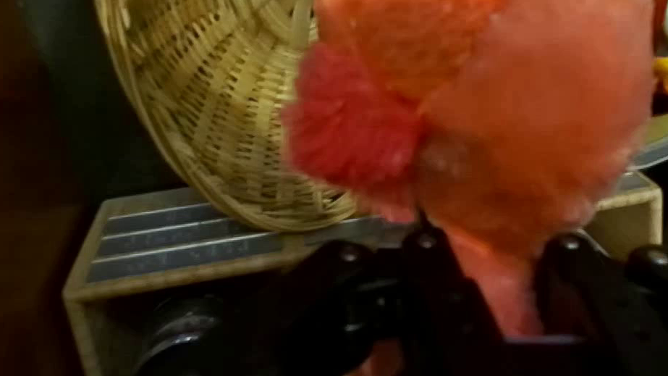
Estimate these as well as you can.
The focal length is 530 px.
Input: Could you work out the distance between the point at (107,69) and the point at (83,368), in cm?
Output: Roughly 14.1cm in a straight line.
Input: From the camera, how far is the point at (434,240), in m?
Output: About 0.122m.
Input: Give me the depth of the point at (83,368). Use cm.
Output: About 24.2cm.
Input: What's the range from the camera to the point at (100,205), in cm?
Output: The camera is 30.6cm from the point at (100,205).
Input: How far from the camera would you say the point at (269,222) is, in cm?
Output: Looks like 25.6cm.
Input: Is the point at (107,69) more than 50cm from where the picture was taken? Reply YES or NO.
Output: NO
